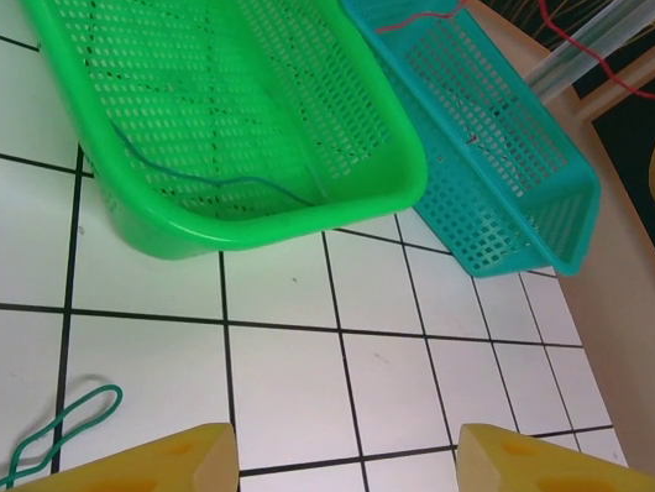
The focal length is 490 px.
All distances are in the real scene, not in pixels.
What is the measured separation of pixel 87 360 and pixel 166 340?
0.157 ft

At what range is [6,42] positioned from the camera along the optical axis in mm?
351

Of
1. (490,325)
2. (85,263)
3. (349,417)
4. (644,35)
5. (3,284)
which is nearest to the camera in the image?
(3,284)

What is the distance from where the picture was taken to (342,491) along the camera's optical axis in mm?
331

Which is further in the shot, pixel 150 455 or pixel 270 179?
pixel 270 179

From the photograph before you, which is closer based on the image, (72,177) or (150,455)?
(150,455)

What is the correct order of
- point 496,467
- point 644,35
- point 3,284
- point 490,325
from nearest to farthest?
1. point 496,467
2. point 3,284
3. point 490,325
4. point 644,35

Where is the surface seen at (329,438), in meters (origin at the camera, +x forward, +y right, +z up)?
(0.345, 0.001, -0.138)

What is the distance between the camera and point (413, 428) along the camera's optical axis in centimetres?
39.3

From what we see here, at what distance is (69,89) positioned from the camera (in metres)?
0.247

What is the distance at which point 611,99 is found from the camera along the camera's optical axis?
0.708 metres

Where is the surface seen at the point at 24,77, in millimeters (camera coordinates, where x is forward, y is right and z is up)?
(345, -209, 116)

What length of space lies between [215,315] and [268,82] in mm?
251

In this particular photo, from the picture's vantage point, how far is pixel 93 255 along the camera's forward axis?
0.312 m

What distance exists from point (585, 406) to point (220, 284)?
1.506 feet

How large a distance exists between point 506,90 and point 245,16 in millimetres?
343

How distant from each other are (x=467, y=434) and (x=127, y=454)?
2.27 inches

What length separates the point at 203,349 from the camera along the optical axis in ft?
1.062

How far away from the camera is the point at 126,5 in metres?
0.431

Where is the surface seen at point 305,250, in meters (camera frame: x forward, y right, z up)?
(0.419, -0.018, -0.004)

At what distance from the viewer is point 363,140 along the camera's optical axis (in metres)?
0.436

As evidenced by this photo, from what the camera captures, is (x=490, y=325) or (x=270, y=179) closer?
(x=270, y=179)

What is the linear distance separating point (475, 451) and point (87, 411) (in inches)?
9.89
